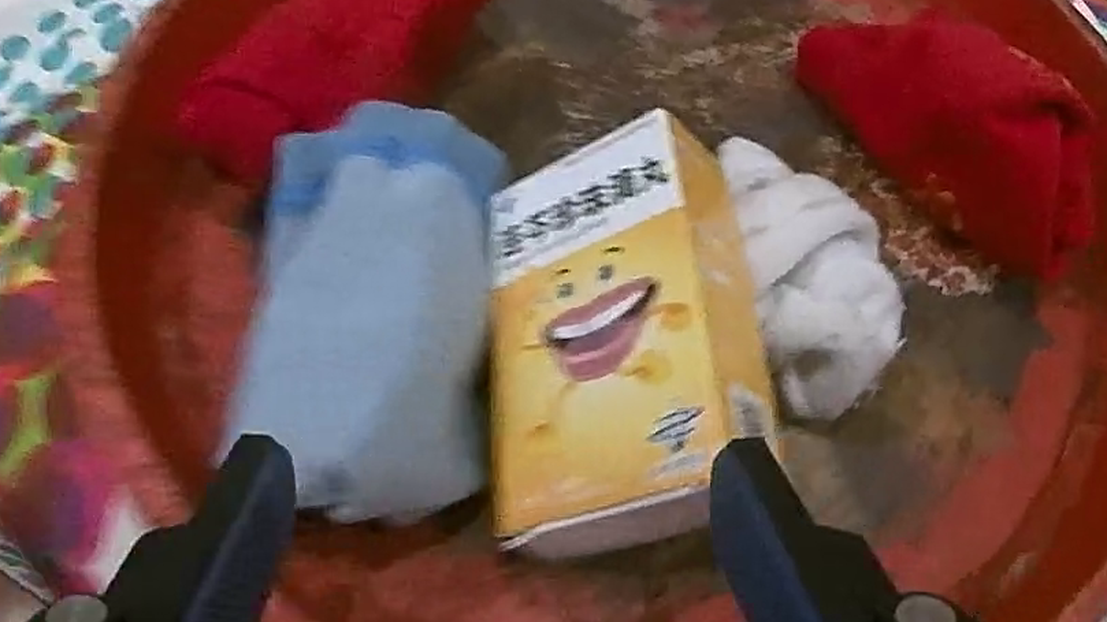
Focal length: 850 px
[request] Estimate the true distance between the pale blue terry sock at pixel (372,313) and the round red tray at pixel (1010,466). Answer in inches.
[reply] about 6.5 in
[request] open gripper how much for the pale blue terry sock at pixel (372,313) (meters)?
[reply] about 0.050 m
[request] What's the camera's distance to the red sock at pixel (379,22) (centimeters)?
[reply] about 22.5 cm
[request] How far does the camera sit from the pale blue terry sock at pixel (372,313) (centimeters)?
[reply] about 16.9 cm
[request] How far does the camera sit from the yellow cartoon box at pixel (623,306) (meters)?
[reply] about 0.167 m
